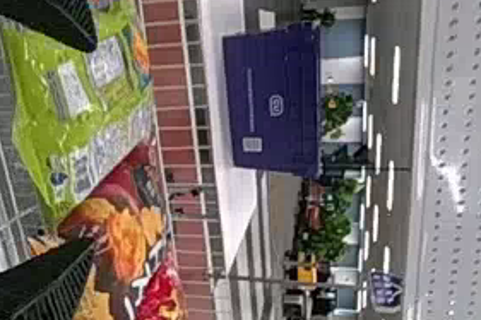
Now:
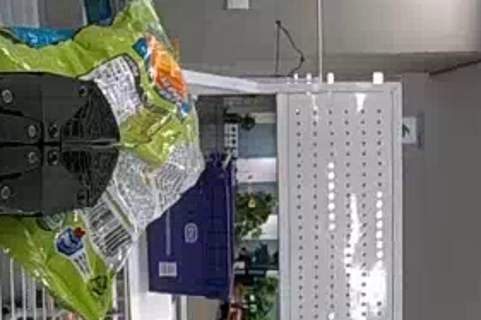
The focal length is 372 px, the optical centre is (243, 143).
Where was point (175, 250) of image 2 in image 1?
[259, 125]
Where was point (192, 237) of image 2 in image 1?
[277, 109]
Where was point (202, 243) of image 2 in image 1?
[288, 116]
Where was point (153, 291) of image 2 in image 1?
[237, 167]
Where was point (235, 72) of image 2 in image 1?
out of view
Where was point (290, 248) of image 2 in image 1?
[435, 56]
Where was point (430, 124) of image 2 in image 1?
out of view
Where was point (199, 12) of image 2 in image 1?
out of view
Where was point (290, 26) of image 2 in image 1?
out of view
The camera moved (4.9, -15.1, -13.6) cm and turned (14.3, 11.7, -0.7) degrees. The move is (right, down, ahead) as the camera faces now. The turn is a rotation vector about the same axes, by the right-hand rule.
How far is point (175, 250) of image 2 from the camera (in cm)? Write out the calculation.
Match in image 1: (259, 125)
Lens distortion: small
Corrected for the turn = (259, 125) rotated by (-14.3, -11.7, 0.7) degrees = (181, 219)
Parallax in y = 219 − 250 = -31 px
Pixels from centre = 219 − 143 = 76 px
Depth = (focal length × move down − pixels from centre × move ahead) ÷ parallax = (372 × (-15.1) − 76 × (-13.6)) ÷ (-31) = (-5617.2 − (-1033.6)) ÷ (-31) = -4583.6 ÷ (-31) = 147.9 cm
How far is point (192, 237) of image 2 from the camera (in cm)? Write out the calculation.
Match in image 1: (277, 109)
Lens distortion: small
Corrected for the turn = (277, 109) rotated by (-14.3, -11.7, 0.7) degrees = (200, 203)
Parallax in y = 203 − 237 = -34 px
Pixels from centre = 203 − 143 = 60 px
Depth = (focal length × move down − pixels from centre × move ahead) ÷ parallax = (372 × (-15.1) − 60 × (-13.6)) ÷ (-34) = (-5617.2 − (-816)) ÷ (-34) = -4801.2 ÷ (-34) = 141.2 cm
